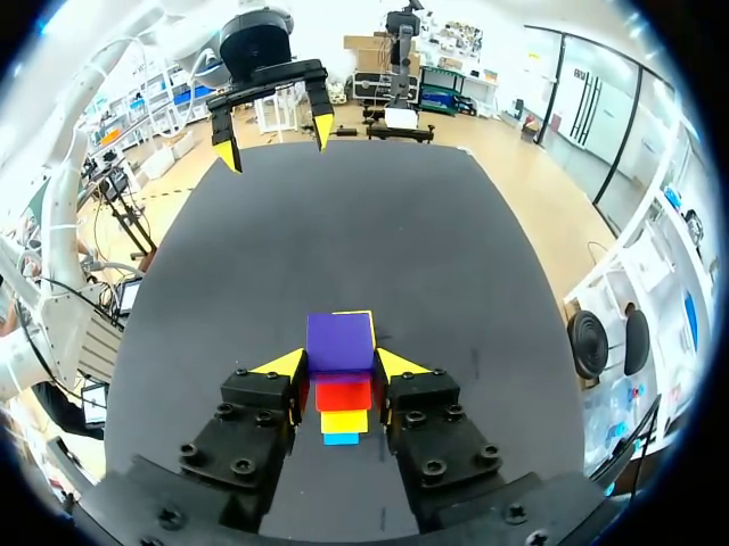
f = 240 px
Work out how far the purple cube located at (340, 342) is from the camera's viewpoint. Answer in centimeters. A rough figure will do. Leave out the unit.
10
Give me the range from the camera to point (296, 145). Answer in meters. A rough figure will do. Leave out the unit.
0.54
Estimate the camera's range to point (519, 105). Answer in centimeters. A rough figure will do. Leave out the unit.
290
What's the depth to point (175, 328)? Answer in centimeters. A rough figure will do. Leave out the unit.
25
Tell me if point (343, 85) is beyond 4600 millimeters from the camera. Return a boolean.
false
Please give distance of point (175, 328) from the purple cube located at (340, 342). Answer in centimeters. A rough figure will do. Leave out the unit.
28
